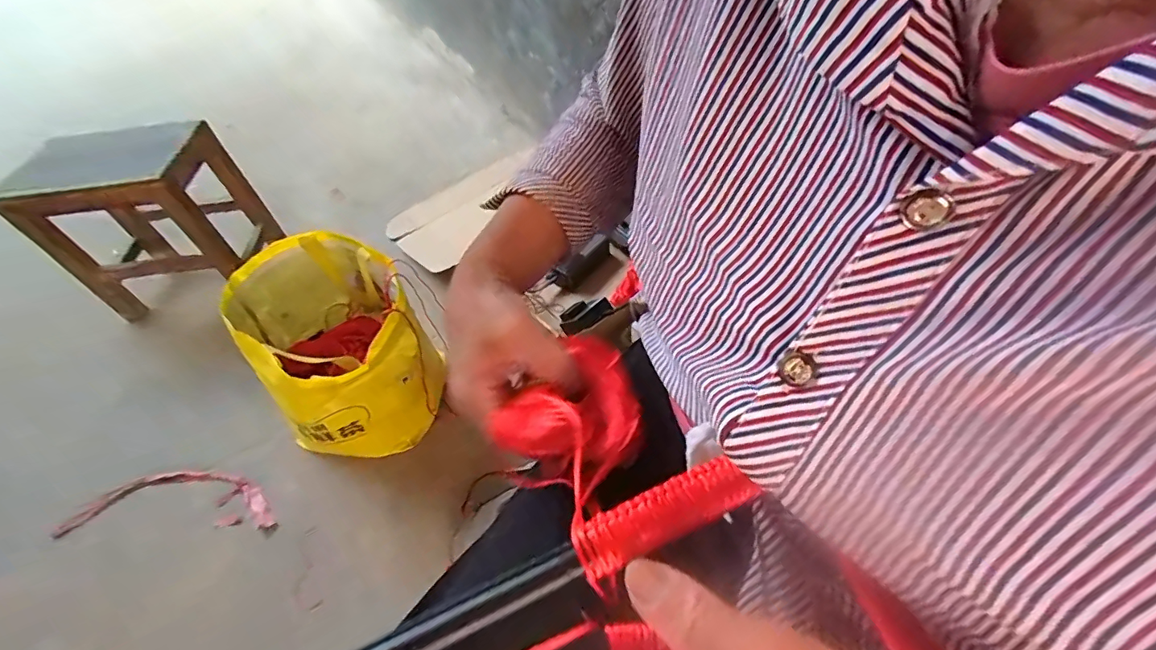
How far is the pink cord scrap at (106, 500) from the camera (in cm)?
75.3
